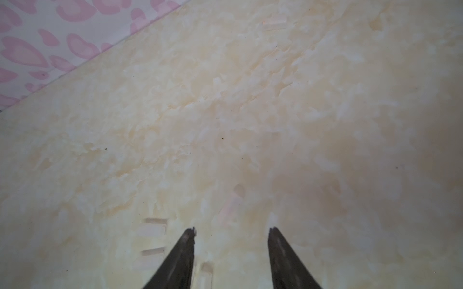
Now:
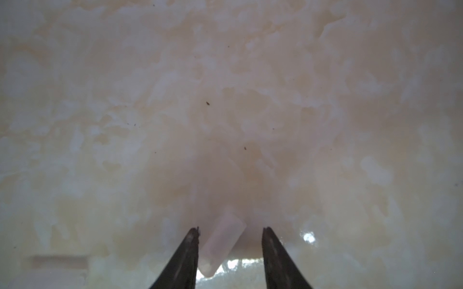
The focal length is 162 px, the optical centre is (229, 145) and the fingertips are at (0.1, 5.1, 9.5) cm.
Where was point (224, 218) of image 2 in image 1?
[232, 196]
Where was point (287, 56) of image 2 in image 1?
[261, 109]
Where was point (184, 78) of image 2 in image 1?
[211, 129]
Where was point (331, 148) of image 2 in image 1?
[293, 152]
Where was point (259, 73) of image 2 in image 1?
[247, 120]
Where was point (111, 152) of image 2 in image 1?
[180, 166]
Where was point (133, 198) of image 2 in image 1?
[188, 188]
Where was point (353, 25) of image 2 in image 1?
[298, 85]
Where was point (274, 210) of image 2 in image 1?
[260, 191]
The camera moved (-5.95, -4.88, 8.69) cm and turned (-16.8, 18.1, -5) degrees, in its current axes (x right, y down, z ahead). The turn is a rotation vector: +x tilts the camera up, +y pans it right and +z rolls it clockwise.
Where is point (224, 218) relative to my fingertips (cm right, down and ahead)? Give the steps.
In image 1: (232, 196)
Lens distortion: small
With the camera's turn undone = (232, 196) rotated by (16.8, -18.1, 5) degrees = (178, 146)
Disparity in y = 146 - 218 = -72 px
Pixels from centre = 146 - 145 = 1 px
Depth = (focal length · move down - pixels from centre · move ahead) / disparity = (162 · (-4.88) - 1 · 8.69) / (-72) = (-790.56 - 8.69) / (-72) = -799.25 / (-72) = 11.1 cm
Right of the camera ≈ -0.3 cm
Down from the camera ≈ 4.7 cm
Offset = (right, down, depth) - fingertips = (-0.3, 4.7, 11.1) - (0.1, 5.1, 9.5) = (-0.4, -0.4, 1.6) cm
Would the fingertips close on that exact spot? no
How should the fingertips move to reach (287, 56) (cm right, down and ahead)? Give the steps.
In image 1: (261, 109)
Lens distortion: small
With the camera's turn undone = (261, 109) rotated by (16.8, -18.1, 5) degrees = (215, 56)
Disparity in x = 215 - 287 = -72 px
Pixels from centre = 215 - 229 = -14 px
Depth = (focal length · move right - pixels from centre · move ahead) / disparity = (162 · (-5.95) - (-14) · 8.69) / (-72) = (-963.9 - (-121.66)) / (-72) = -842.24 / (-72) = 11.7 cm
Right of the camera ≈ 4.2 cm
Down from the camera ≈ -6.0 cm
Offset = (right, down, depth) - fingertips = (4.2, -6.0, 11.7) - (0.1, 5.1, 9.5) = (4.1, -11.1, 2.2) cm
Would the fingertips close on that exact spot? no
